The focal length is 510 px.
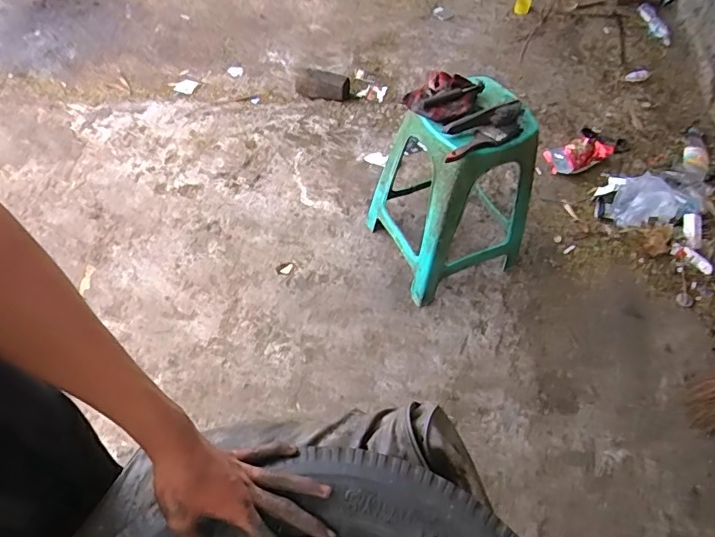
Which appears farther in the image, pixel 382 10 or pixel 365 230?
pixel 382 10

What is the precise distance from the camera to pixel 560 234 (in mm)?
1534

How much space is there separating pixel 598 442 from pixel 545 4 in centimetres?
187.9

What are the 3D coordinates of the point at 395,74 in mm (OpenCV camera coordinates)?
(143, -739, 1956)

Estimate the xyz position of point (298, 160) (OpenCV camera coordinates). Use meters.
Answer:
(-0.195, -0.358, 1.707)

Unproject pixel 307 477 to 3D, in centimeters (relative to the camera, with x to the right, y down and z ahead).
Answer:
(-4.7, 19.7, 48.4)

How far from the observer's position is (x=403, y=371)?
4.128 ft

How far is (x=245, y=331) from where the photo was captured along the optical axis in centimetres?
131.8

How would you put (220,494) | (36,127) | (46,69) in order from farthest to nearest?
(46,69) > (36,127) > (220,494)

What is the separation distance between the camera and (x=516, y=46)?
6.738 feet

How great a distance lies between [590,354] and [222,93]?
5.306ft

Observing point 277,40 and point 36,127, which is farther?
point 277,40

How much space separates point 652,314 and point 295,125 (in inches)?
51.31

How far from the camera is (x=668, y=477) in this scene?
1.169m

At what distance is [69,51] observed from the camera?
6.945 ft

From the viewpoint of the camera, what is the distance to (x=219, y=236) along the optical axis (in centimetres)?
149.5

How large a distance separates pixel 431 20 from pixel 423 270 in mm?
1448

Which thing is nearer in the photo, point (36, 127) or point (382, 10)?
point (36, 127)

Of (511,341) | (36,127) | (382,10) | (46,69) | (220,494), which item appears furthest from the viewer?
(382,10)

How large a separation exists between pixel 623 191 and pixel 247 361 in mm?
1144

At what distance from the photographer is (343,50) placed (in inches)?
85.67

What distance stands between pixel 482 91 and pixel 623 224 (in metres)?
0.647

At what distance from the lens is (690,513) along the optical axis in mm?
1127
